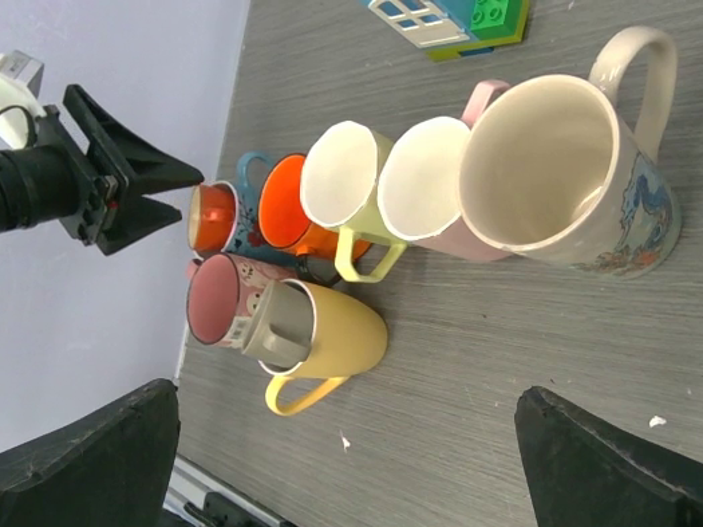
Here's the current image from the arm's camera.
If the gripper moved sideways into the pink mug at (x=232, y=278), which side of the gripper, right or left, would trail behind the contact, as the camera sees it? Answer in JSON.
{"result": "right"}
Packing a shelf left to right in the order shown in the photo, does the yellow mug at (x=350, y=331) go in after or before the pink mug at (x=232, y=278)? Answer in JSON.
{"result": "after"}
